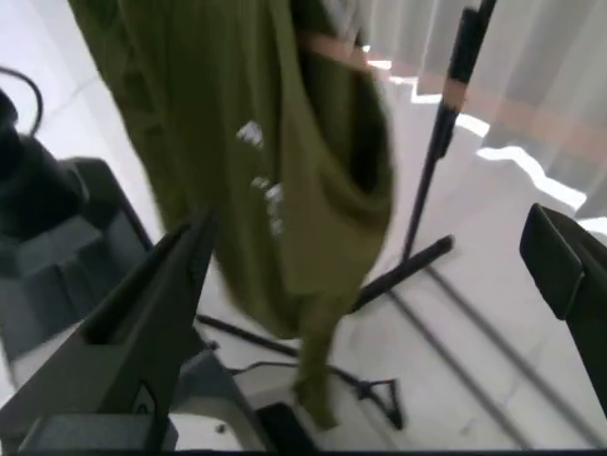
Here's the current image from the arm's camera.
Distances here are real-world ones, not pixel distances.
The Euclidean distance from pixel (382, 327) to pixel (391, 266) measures 195 millimetres.
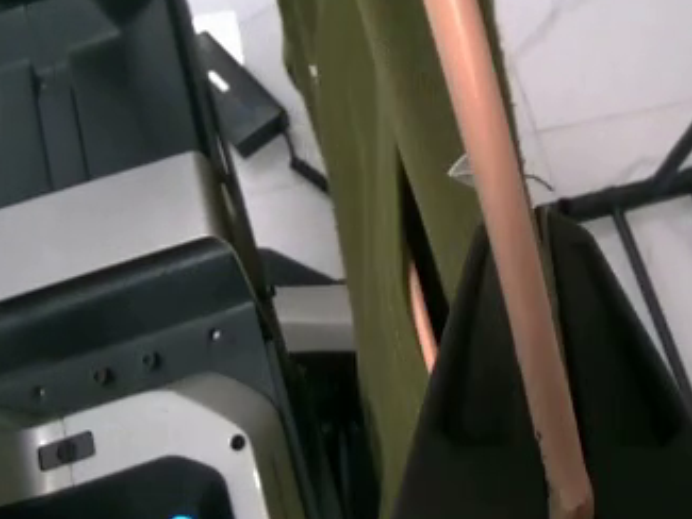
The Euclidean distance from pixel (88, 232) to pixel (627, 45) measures 1046 millimetres.
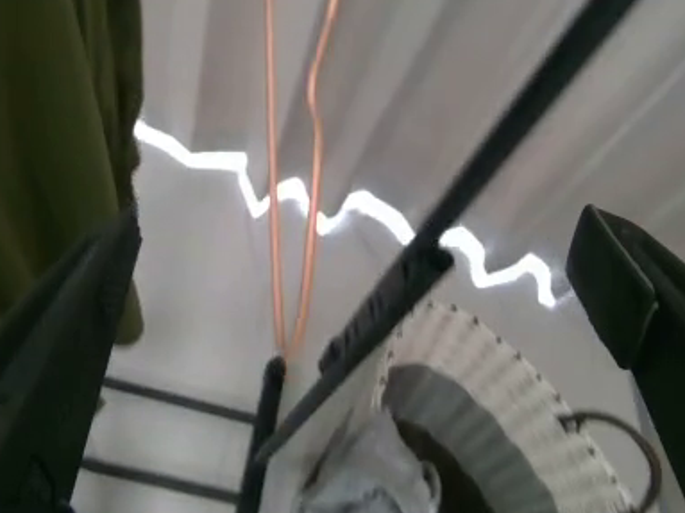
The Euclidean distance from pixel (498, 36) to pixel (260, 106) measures 489 millimetres.
